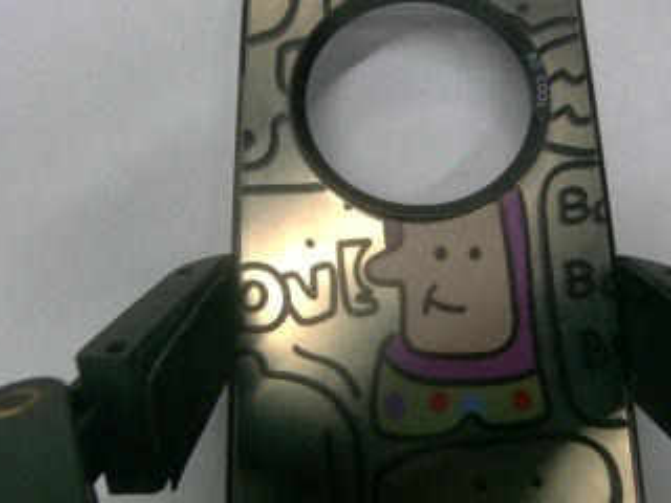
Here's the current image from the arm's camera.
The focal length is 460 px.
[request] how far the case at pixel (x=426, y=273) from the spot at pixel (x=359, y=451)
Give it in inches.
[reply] About 1.3 inches.
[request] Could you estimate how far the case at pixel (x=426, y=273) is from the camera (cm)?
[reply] About 8.3 centimeters.
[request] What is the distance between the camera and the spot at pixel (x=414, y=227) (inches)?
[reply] About 3.3 inches.
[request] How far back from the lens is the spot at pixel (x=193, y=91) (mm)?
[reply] About 120 millimeters.
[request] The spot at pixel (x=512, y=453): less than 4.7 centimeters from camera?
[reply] No.
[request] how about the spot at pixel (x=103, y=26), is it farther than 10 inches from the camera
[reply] No.
